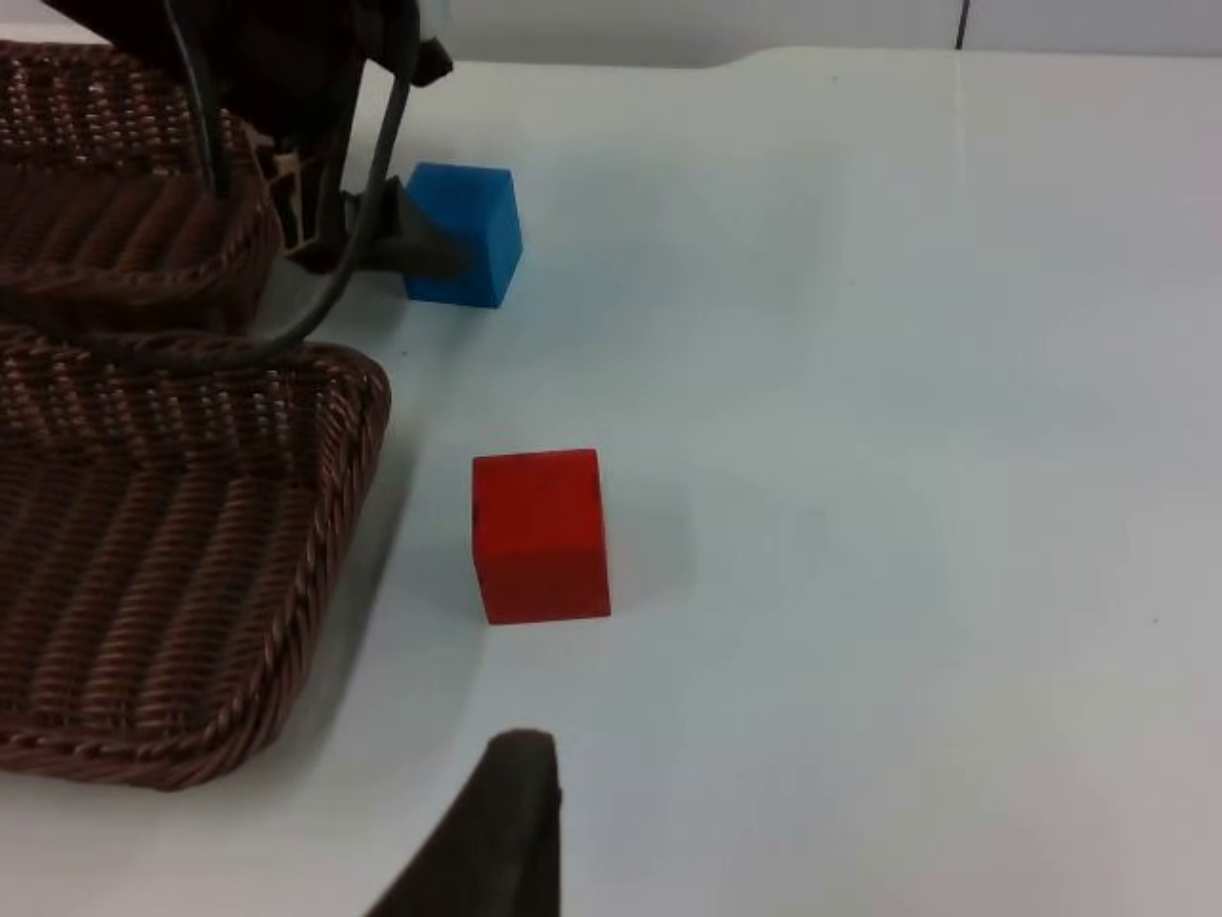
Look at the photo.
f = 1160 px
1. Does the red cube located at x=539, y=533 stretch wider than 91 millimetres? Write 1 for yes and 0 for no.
0
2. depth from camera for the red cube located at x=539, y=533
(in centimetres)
43.3 centimetres.
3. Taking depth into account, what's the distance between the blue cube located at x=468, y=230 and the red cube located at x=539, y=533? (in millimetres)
189 millimetres.
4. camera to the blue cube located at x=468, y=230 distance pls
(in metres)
0.554 metres.
